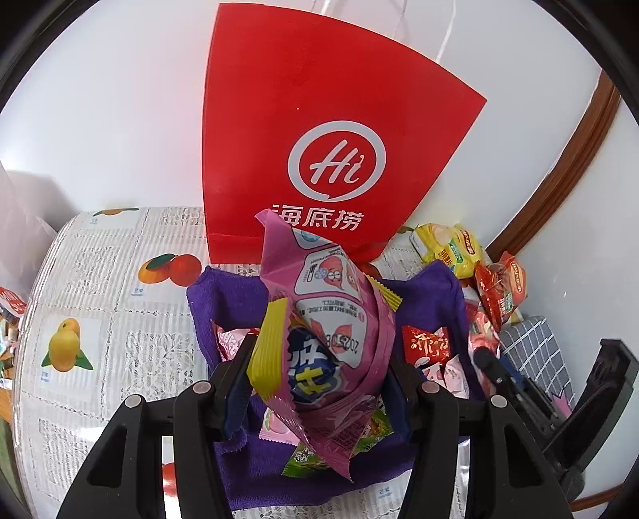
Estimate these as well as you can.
Measured from the camera, point (380, 169) is 19.8 cm away.
Along the camera's viewing axis, point (385, 308) is 10.3 cm out.
In the comparison between point (388, 392) and point (373, 273), the closer to the camera is point (388, 392).
The 3D distance between point (373, 273) and point (214, 117) comes to 28.3 cm.
Relative to the camera, point (431, 415) sits at a depth of 6.3 cm.
